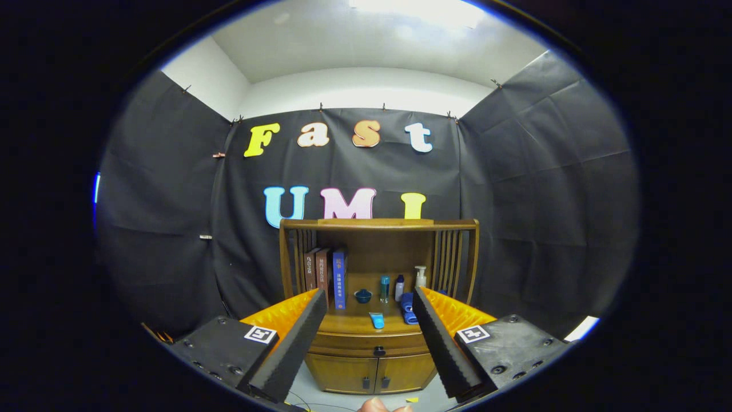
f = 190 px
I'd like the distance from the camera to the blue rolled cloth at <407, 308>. 22 inches
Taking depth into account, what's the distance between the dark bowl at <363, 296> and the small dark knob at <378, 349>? 11 inches
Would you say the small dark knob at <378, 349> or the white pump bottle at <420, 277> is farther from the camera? the white pump bottle
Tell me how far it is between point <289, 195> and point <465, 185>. 49 inches
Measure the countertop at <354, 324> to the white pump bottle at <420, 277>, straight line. 14 inches
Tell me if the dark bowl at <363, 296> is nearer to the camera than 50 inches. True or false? true
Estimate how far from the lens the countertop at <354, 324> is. 21 inches
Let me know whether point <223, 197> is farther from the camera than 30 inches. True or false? true
